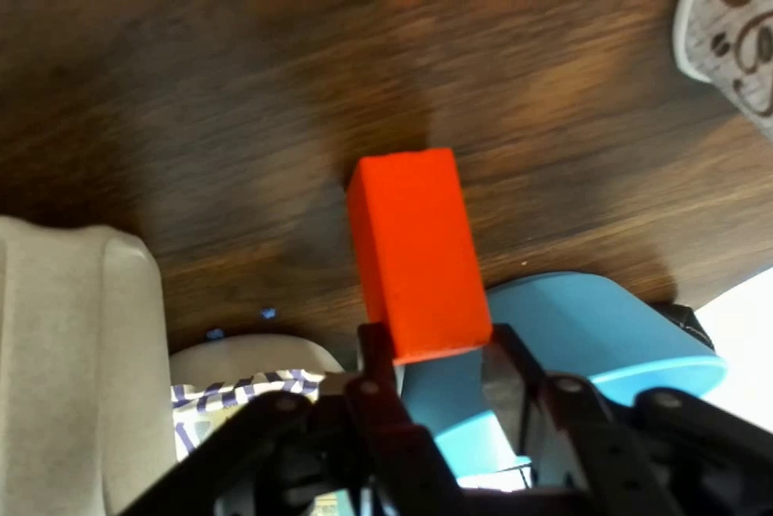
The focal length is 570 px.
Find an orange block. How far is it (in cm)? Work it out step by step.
Position in the image: (416, 259)
Opposite edges: (393, 154), (438, 357)
Span in the image = sqrt((438 - 393)^2 + (357 - 154)^2) = 208 px
Real span: about 6.2 cm
Depth = focal length * real span / span in the image = 570 * 6.2 / 208 = 17.0 cm
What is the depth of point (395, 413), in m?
0.115
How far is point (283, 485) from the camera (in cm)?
11.8
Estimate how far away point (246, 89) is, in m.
0.150
